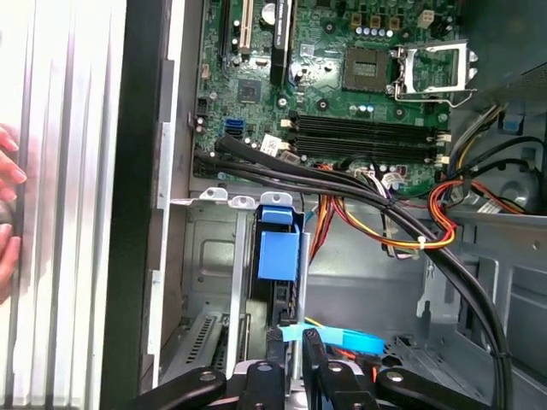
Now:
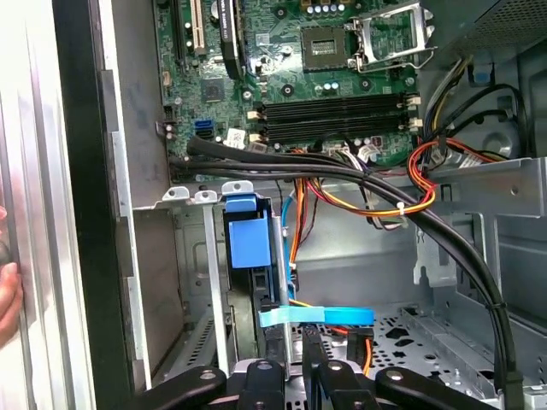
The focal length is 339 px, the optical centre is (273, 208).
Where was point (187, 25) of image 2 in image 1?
[236, 22]
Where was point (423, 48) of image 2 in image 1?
[463, 88]
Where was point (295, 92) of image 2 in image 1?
[330, 108]
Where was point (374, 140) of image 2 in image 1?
[399, 169]
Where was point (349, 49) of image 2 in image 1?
[390, 76]
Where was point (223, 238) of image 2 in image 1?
[248, 244]
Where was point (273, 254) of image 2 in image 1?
[298, 270]
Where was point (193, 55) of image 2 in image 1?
[236, 53]
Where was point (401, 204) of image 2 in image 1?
[422, 239]
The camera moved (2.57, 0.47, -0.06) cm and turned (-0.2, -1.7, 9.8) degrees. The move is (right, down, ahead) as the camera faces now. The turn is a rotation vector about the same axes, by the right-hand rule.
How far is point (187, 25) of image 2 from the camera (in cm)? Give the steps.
Match in image 1: (236, 22)
Lens distortion: small
With the camera's turn undone = (236, 22) rotated by (0.2, 1.7, -9.8) degrees = (215, 29)
Disparity in x = 215 − 187 = 28 px
Pixels from centre = 215 − 273 = -58 px
Depth = (focal length × move right − pixels from centre × move ahead) / disparity = (339 × 2.57 − (-58) × (-0.06)) / 28 = (871.23 − 3.48) / 28 = 867.75 / 28 = 31.0 cm
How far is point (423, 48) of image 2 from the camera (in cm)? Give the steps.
Match in image 1: (463, 88)
Lens distortion: small
With the camera's turn undone = (463, 88) rotated by (0.2, 1.7, -9.8) degrees = (453, 53)
Disparity in x = 453 − 423 = 30 px
Pixels from centre = 453 − 273 = 180 px
Depth = (focal length × move right − pixels from centre × move ahead) / disparity = (339 × 2.57 − 180 × (-0.06)) / 30 = (871.23 − (-10.8)) / 30 = 882.03 / 30 = 29.4 cm
